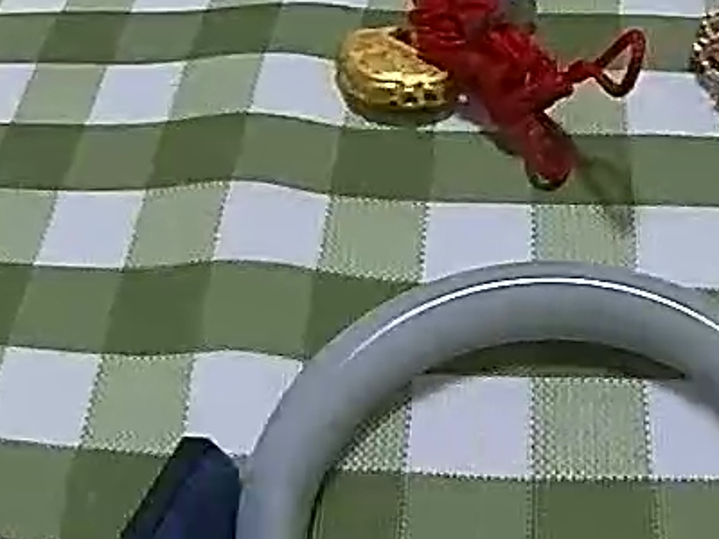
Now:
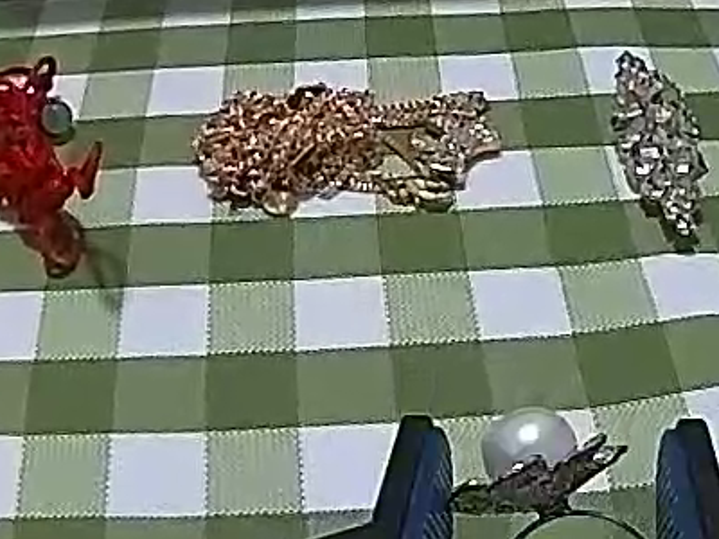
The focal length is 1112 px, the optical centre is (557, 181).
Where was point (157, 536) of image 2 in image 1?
[716, 504]
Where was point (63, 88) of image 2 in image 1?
out of view
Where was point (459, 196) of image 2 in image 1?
out of view
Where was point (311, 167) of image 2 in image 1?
out of view
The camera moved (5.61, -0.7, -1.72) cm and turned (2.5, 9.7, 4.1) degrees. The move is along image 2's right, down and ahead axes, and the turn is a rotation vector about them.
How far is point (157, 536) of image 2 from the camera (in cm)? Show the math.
In image 1: (716, 504)
Lens distortion: too large to triangulate
Depth ≈ 14.2 cm
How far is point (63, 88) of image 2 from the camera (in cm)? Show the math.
In image 1: out of view, so can't triangulate
Depth ≈ 20.7 cm
